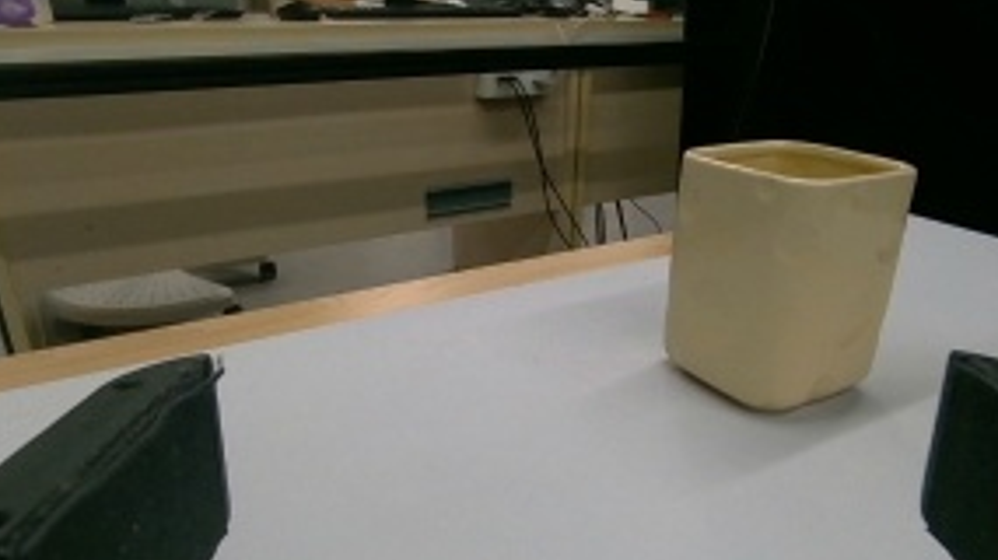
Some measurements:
The cup — how wide is it in reality in cm? Round it. -> 10
